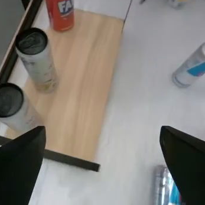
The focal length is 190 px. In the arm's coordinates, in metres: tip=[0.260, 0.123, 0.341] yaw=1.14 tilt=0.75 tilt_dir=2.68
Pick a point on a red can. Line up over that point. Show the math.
Red can: pixel (59, 10)
Where the gripper would land: (85, 167)
Error right in the picture: about -0.058 m
Error up in the picture: about 0.330 m
Picture right, in the arm's axes = (cos(yaw), sin(yaw)) = (cos(1.14), sin(1.14)) = (0.418, 0.909)
Picture up, in the arm's axes = (-sin(yaw), cos(yaw)) = (-0.909, 0.418)
Move = error right * picture right + error up * picture up = -0.058 * (0.418, 0.909) + 0.330 * (-0.909, 0.418) = (-0.324, 0.085) m
Target = tip + move = (0.260, 0.123) + (-0.324, 0.085) = (-0.064, 0.208) m
Length of the move = sqrt((-0.324)^2 + 0.085^2) = 0.335 m
Lined up before the move (within 0.02 m)? 0.335 >= 0.02, so no
